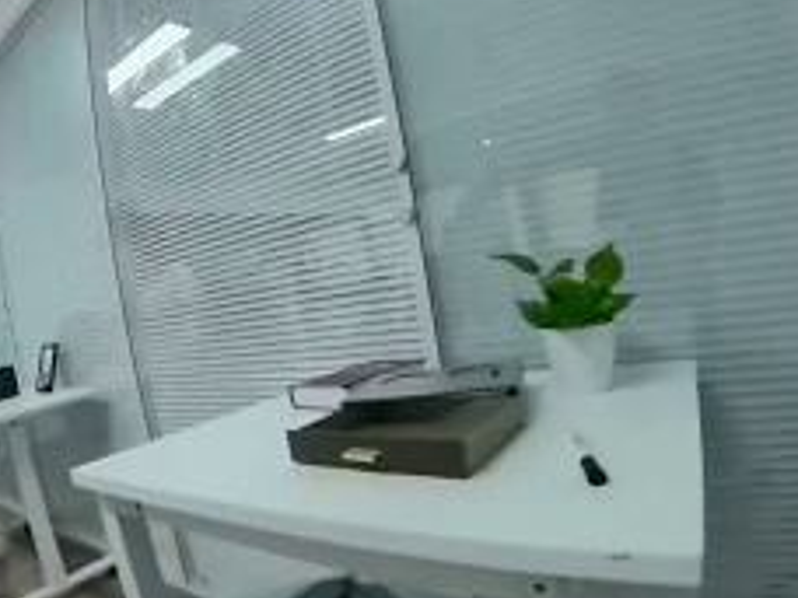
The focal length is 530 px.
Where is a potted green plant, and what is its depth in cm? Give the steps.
Location: (579, 309)
Edges: (539, 327), (619, 290)
Size in the image = sqrt((619 - 539)^2 + (327 - 290)^2) = 88 px
Actual size ≈ 12.2 cm
Distance = focal length * actual size / size in the image = 530 * 12.2 / 88 = 73.5 cm
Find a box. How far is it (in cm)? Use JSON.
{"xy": [470, 438], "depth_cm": 49.3}
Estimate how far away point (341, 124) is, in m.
1.062
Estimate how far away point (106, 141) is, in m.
1.508
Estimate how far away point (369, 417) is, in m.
0.724
